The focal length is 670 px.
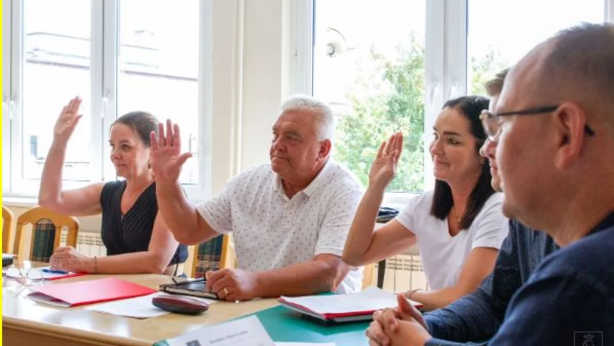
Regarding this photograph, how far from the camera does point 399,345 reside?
127 centimetres

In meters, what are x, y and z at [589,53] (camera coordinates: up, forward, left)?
(0.17, 0.94, -0.39)

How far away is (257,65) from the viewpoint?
3.75m

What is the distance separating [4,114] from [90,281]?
3150 mm

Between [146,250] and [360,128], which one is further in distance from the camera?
[360,128]

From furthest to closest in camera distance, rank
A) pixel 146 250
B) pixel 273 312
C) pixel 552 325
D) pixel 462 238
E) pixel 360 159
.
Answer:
pixel 360 159
pixel 146 250
pixel 462 238
pixel 273 312
pixel 552 325

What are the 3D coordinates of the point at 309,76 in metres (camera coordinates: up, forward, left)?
(0.55, 3.80, -0.02)

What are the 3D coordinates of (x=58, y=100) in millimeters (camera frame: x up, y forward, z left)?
(509, 4727, 1741)

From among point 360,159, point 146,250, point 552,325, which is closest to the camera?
point 552,325

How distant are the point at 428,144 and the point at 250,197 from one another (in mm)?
1314

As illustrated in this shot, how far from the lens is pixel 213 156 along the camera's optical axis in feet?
12.7

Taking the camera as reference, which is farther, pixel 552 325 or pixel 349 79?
pixel 349 79

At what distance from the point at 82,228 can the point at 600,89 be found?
3822 millimetres

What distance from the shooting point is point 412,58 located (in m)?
3.55

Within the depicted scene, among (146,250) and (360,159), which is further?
(360,159)

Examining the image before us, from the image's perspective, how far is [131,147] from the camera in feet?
9.27

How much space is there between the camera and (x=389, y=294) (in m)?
1.80

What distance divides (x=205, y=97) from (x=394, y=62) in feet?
3.97

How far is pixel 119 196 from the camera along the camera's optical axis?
285cm

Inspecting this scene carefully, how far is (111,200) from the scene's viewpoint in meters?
2.89

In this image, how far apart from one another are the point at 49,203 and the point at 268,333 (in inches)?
73.7

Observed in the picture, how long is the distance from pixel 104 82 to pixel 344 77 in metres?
1.74

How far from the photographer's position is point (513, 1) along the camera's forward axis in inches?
131
